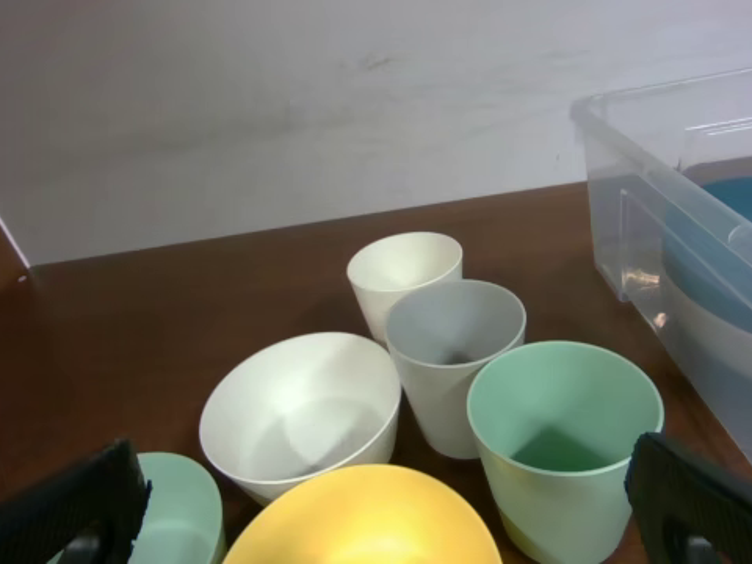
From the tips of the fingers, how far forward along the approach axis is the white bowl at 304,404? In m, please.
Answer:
0.212 metres
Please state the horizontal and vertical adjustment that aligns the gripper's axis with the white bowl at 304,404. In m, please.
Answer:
Left by 0.061 metres, then down by 0.161 metres
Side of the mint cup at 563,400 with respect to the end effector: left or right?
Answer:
Right
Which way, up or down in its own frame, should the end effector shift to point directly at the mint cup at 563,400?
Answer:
Down
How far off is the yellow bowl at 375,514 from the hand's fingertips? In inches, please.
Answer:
6.6 inches
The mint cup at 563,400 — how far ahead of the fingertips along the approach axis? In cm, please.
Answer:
13.2 centimetres
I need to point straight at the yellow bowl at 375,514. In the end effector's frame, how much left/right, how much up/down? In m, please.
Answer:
Left by 0.008 metres, then down by 0.136 metres
